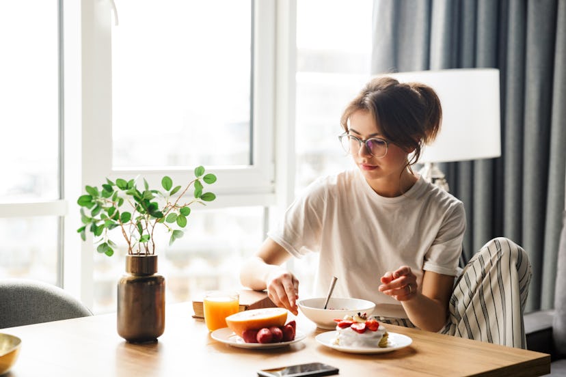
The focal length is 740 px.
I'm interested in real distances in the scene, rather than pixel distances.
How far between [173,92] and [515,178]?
1585 millimetres

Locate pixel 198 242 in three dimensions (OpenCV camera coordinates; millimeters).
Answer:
(-320, 206, 2801)

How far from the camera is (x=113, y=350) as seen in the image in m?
1.39

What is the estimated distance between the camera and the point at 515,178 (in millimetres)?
3307

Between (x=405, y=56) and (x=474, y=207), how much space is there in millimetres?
741

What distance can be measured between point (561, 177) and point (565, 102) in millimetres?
329

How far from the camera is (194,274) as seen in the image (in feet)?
9.21

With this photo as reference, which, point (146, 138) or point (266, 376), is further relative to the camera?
point (146, 138)

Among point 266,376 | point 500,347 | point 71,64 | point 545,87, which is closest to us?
point 266,376

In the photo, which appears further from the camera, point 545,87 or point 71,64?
point 545,87

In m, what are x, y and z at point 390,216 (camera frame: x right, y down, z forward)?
(0.31, 0.08, 2.09)

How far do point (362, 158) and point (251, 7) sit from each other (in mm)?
1180

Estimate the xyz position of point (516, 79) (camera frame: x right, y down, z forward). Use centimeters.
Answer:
(104, -49, 329)

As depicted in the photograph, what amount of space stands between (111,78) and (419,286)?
3.99 feet

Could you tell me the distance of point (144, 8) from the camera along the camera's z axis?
8.55 ft

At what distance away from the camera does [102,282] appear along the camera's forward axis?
2.58 meters

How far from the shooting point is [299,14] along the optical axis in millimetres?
2988

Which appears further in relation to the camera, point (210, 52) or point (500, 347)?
point (210, 52)

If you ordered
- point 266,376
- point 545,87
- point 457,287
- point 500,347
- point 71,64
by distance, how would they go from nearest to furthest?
point 266,376
point 500,347
point 457,287
point 71,64
point 545,87

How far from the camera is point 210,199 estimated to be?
4.95ft

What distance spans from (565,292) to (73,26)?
191cm

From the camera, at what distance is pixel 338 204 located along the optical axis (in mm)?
2119

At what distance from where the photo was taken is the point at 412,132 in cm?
203
